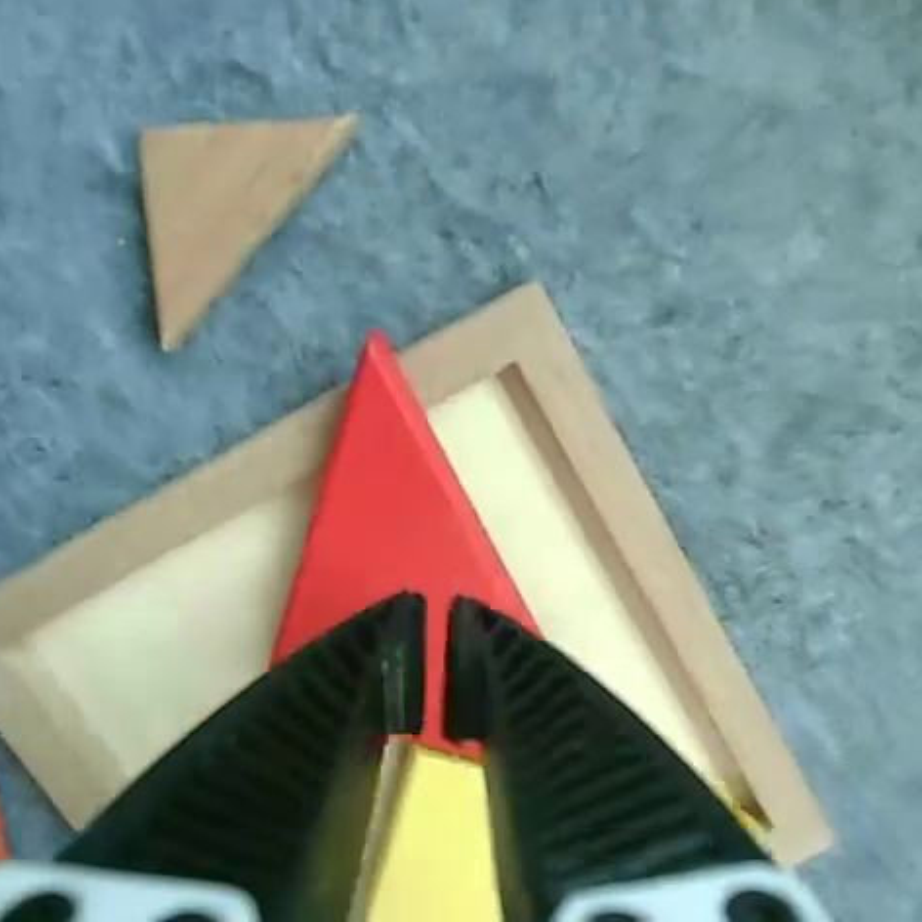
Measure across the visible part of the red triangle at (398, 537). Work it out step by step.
Real size ≈ 3.3 cm
Opposite edges: (312, 513), (506, 569)
Size in pixels = √((506 - 312)² + (569 - 513)²) = 202 px
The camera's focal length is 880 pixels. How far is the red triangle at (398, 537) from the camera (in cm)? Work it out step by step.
Distance from the camera = focal length × real size / size in pixels = 880 × 3.3 / 202 = 14.4 cm
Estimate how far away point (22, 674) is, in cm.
15.2
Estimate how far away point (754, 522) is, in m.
0.162
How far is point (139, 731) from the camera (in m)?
0.163
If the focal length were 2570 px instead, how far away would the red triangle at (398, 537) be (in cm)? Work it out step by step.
Distance from the camera = focal length × real size / size in pixels = 2570 × 3.3 / 202 = 42.0 cm
